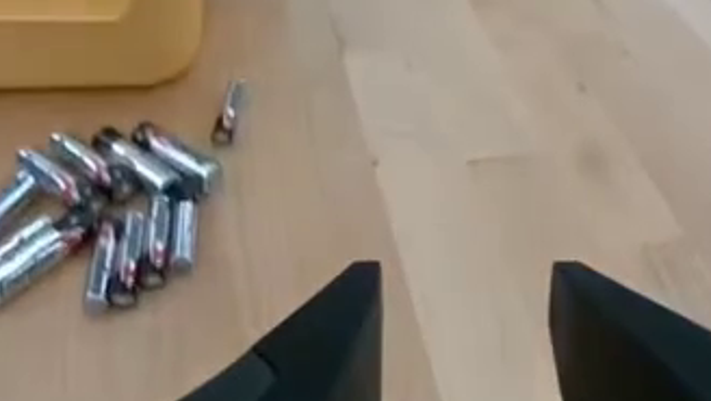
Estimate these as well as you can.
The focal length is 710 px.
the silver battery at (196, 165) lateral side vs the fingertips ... left
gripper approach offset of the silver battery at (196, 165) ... 20 centimeters
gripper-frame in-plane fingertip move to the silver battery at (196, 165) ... left 10 centimeters, down 5 centimeters
